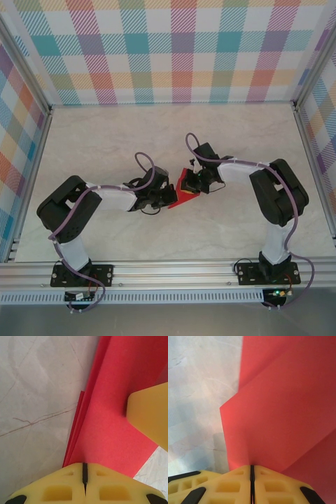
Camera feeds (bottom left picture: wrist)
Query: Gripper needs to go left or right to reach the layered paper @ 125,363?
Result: right
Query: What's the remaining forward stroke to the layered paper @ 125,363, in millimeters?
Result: 31 mm
